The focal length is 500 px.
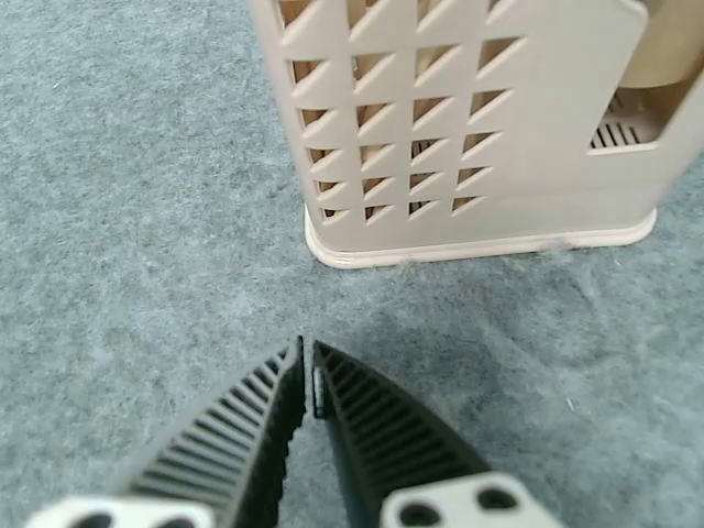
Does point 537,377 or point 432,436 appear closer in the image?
point 432,436

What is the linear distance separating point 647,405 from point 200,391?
0.15 metres

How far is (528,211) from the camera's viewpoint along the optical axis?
0.533 ft

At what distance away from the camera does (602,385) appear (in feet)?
0.52

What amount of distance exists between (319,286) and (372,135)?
0.07 metres

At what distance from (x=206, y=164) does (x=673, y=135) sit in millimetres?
174

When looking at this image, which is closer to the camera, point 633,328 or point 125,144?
point 633,328

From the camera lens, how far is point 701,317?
163 mm

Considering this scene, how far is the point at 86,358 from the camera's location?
0.607 ft

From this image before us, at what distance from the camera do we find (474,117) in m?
0.12

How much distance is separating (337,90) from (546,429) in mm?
119

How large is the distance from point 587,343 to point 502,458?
0.05 metres

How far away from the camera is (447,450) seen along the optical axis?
87 mm

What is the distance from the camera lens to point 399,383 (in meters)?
0.17

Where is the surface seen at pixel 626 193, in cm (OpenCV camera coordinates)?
(8.6, -2.4, 15.5)

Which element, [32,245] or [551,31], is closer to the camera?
[551,31]

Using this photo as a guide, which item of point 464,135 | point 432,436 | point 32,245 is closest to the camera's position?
point 432,436

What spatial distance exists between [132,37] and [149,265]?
0.14m

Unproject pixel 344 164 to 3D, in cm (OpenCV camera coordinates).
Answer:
(-0.1, -2.8, 13.6)

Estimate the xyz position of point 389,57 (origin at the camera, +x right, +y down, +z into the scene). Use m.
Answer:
(0.009, -0.046, 0.108)

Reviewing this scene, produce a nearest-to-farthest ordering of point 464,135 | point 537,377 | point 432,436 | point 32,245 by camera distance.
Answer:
point 432,436 < point 464,135 < point 537,377 < point 32,245

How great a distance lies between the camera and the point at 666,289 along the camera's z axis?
0.17 metres

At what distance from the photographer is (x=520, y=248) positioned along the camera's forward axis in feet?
0.58
